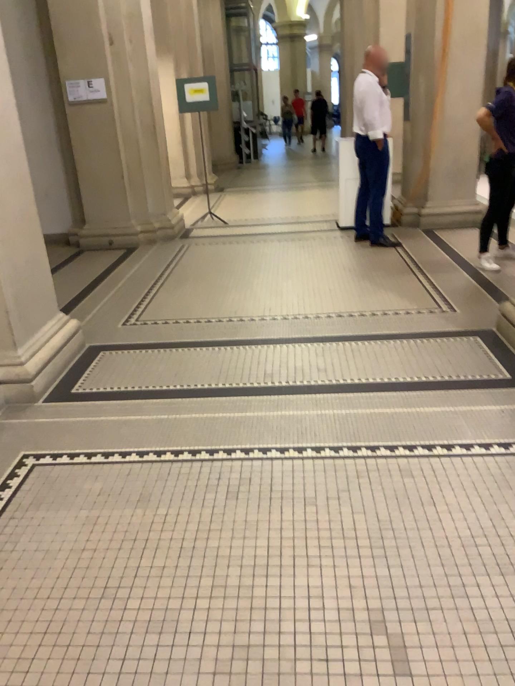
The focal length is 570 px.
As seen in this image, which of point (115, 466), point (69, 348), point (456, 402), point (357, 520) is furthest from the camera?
point (69, 348)

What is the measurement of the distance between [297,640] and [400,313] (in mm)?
2619

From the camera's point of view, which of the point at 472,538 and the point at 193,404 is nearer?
the point at 472,538

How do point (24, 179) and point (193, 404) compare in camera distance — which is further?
point (24, 179)

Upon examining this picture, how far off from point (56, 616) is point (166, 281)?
10.9ft

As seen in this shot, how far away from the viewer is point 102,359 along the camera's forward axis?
11.6ft

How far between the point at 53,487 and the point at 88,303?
230 cm

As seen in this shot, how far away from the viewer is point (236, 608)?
1752mm

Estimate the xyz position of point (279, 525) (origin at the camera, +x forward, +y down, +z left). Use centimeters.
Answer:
(208, 69, -8)

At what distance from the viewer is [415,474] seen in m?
2.27

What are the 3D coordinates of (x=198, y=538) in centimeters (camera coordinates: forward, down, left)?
(204, 72, 21)

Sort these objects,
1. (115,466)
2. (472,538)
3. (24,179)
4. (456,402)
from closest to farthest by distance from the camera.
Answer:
(472,538) → (115,466) → (456,402) → (24,179)

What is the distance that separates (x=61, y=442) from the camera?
268 centimetres

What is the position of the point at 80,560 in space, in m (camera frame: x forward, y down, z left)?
(1.98, 0.78, 0.61)

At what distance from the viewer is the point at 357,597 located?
1.76 meters

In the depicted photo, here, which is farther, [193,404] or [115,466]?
[193,404]

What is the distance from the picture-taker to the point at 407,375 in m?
3.10

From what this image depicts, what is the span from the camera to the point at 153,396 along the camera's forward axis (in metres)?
3.05

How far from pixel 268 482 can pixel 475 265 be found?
3182mm

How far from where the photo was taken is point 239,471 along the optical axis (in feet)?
7.78

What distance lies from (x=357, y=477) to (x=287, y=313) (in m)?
1.89

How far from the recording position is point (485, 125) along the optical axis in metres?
4.68

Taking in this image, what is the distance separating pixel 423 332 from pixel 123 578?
2.40m
